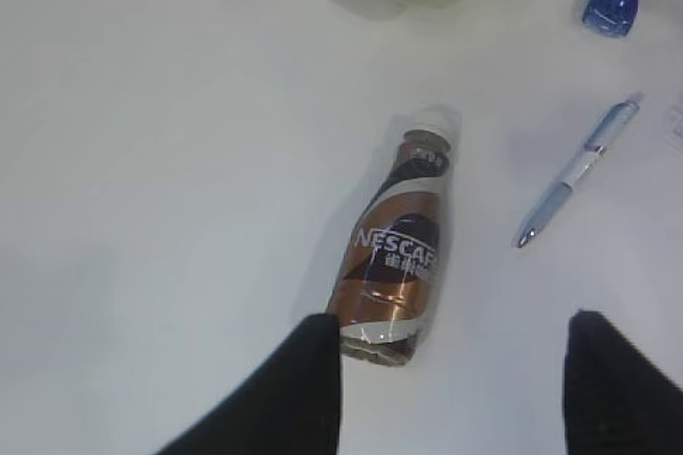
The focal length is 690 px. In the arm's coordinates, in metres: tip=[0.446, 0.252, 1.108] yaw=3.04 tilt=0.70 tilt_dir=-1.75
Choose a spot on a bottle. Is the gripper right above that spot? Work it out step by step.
Bottle: pixel (390, 265)
Where the gripper would land: (408, 401)
Error right in the image: about -0.014 m
Error up in the image: about 0.074 m
Image right, in the arm's axes = (cos(yaw), sin(yaw)) = (cos(3.04), sin(3.04)) = (-0.995, 0.101)
Image up, in the arm's axes = (-sin(yaw), cos(yaw)) = (-0.101, -0.995)
Move = error right * image right + error up * image up = -0.014 * (-0.995, 0.101) + 0.074 * (-0.101, -0.995) = (0.006, -0.075) m
New position = tip + move = (0.446, 0.252) + (0.006, -0.075) = (0.452, 0.177) m
Distance to move = sqrt(0.006^2 + (-0.075)^2) = 0.075 m
Lined up (within 0.02 m)? 0.075 >= 0.02, so no
